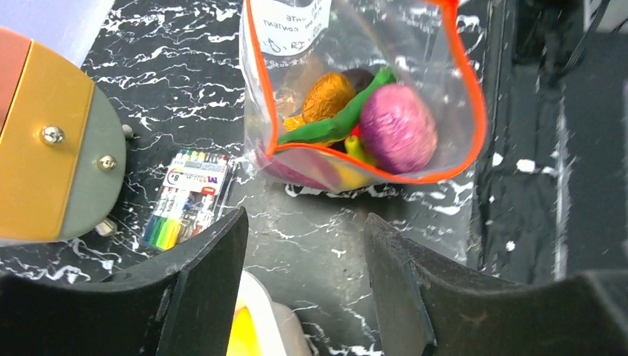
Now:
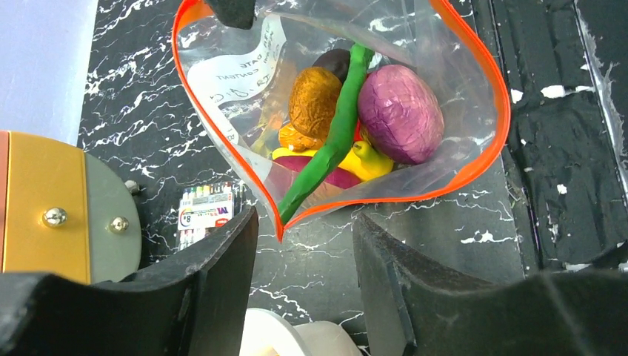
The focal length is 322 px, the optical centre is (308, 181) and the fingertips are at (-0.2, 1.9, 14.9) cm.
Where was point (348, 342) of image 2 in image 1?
[299, 328]
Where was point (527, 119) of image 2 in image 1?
[500, 181]
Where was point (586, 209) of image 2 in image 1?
[524, 267]
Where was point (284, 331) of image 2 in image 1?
[263, 295]
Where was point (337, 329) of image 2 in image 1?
[288, 314]
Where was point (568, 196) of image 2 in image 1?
[513, 253]
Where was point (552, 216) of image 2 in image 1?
[497, 266]
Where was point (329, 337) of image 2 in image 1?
[282, 318]
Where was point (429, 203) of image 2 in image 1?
[402, 227]
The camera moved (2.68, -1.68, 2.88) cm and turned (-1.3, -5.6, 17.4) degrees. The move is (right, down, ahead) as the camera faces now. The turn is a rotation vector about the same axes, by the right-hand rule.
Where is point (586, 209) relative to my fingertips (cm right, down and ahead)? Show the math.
Same point in image 1: (524, 267)
Lens distortion: small
Without the rotation = (524, 267) rotated by (1.3, 5.6, -17.4) degrees = (588, 187)
Shift in y = 187 - 209 = -22 px
Pixels from centre = 187 - 181 = 6 px
Depth = (focal length · move down - pixels from centre · move ahead) / shift = (322 · (-1.68) - 6 · 2.88) / (-22) = (-540.96 - 17.28) / (-22) = -558.24 / (-22) = 25.4 cm
Right of the camera ≈ 22.3 cm
Down from the camera ≈ 2.3 cm
From the fingertips = (right, down, depth) - fingertips = (22.3, 2.3, 25.4) - (-0.2, 1.9, 14.9) = (22.5, 0.4, 10.5) cm
Would the fingertips close on that exact spot? no
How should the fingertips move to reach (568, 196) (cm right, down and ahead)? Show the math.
Same point in image 1: (513, 253)
Lens distortion: small
Without the rotation = (513, 253) rotated by (1.3, 5.6, -17.4) degrees = (572, 176)
Shift in y = 176 - 196 = -20 px
Pixels from centre = 176 - 181 = -5 px
Depth = (focal length · move down - pixels from centre · move ahead) / shift = (322 · (-1.68) - (-5) · 2.88) / (-20) = (-540.96 - (-14.4)) / (-20) = -526.56 / (-20) = 26.3 cm
Right of the camera ≈ 21.6 cm
Down from the camera ≈ 1.3 cm
From the fingertips = (right, down, depth) - fingertips = (21.6, 1.3, 26.3) - (-0.2, 1.9, 14.9) = (21.8, -0.6, 11.4) cm
Would the fingertips close on that exact spot? no
